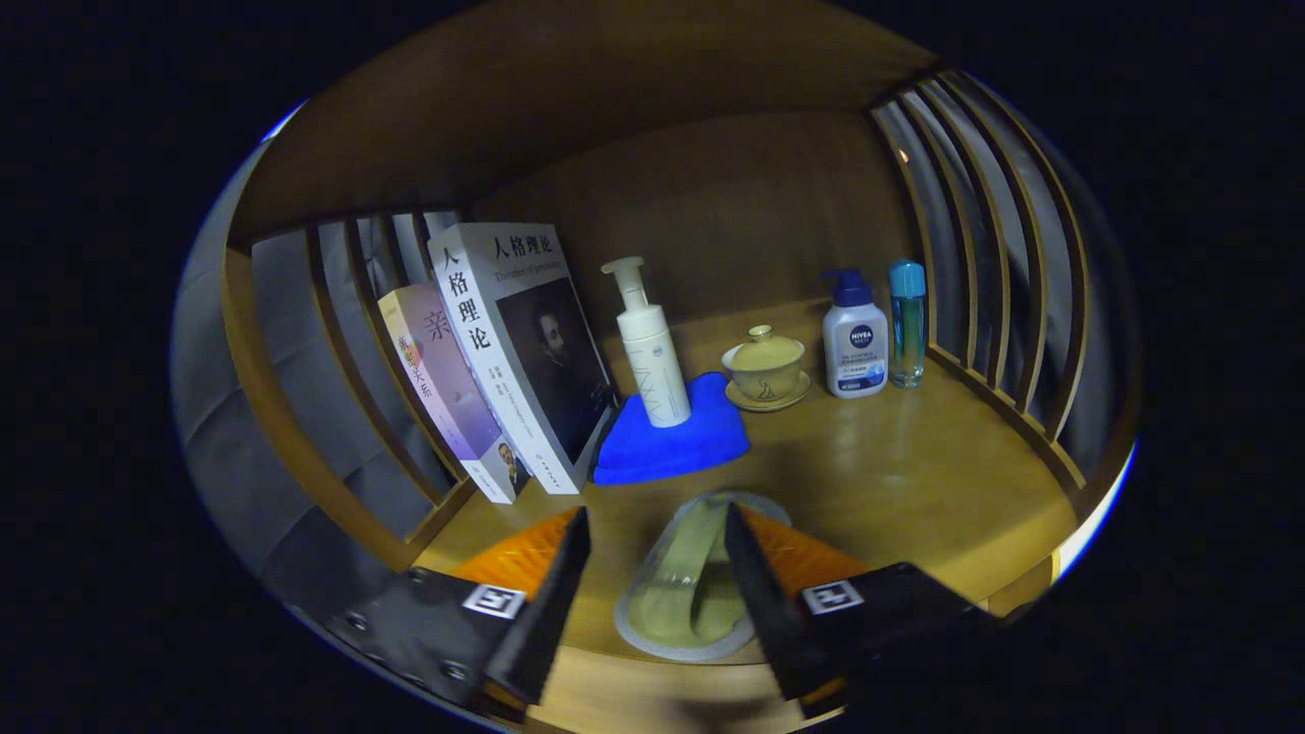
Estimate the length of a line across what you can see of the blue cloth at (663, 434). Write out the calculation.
Physical size: about 13.0 cm
Opposite edges: (599, 454), (738, 411)
Apparent size = sqrt((738 - 599)^2 + (454 - 411)^2) = 145 px
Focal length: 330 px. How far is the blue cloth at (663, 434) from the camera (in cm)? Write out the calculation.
Distance = focal length * physical size / apparent size = 330 * 13.0 / 145 = 29.6 cm
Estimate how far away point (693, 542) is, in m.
0.136
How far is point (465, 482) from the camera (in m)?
0.290
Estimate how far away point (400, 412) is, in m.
0.605
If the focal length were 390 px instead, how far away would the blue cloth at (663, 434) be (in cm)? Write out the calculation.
Distance = focal length * physical size / apparent size = 390 * 13.0 / 145 = 35.0 cm
